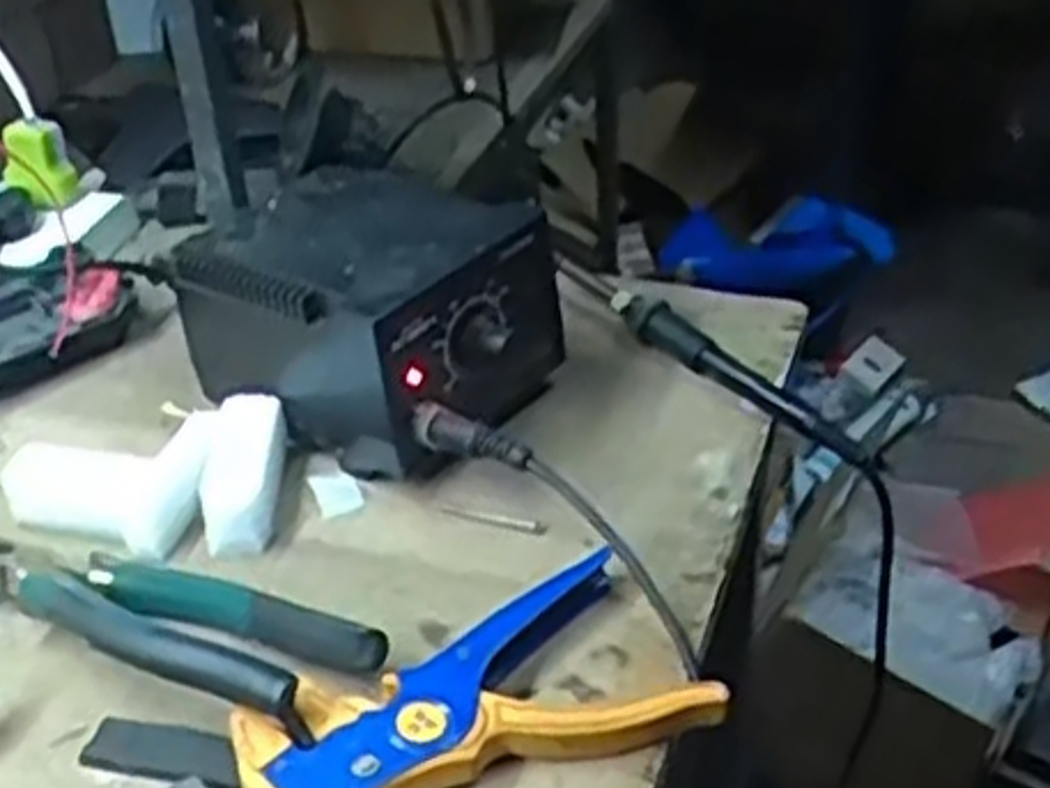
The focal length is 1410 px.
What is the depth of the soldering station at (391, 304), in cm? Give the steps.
Edge pixels: (181, 321), (562, 321)
Physical size ≈ 17.7 cm
Size in the image = 562 - 181 = 381 px
Distance from the camera = focal length × physical size / size in the image = 1410 × 17.7 / 381 = 65.5 cm
